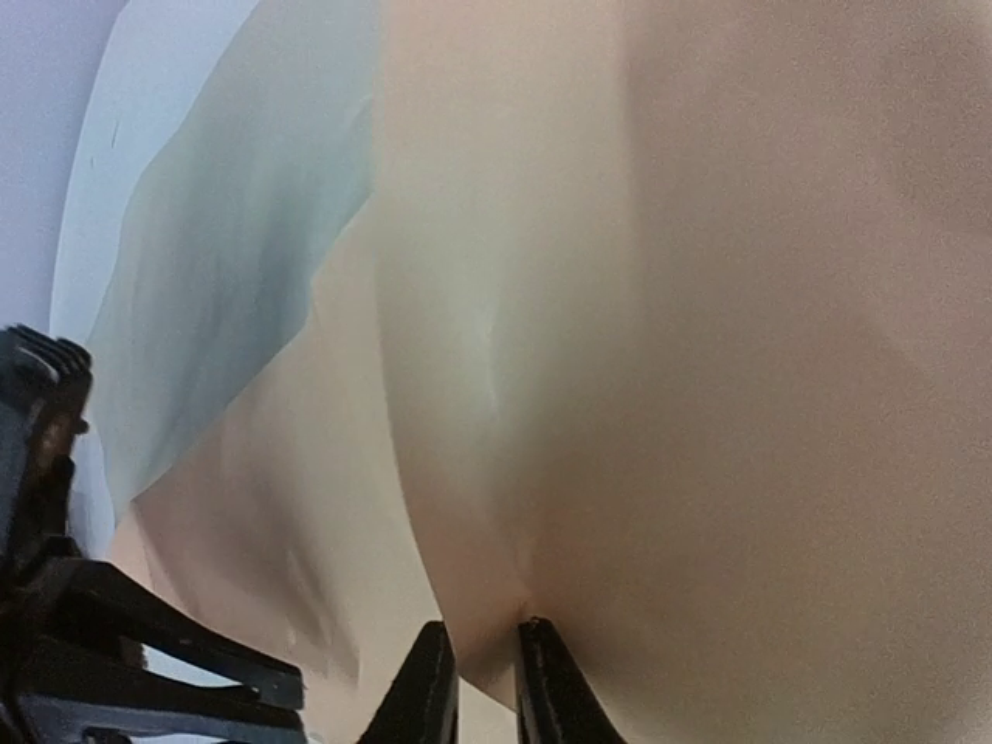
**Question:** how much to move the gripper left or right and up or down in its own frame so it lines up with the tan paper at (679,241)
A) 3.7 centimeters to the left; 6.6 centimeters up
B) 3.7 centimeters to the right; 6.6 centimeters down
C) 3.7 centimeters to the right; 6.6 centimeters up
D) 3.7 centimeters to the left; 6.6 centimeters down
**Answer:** C

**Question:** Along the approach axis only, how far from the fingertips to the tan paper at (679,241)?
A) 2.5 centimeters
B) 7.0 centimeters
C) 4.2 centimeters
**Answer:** C

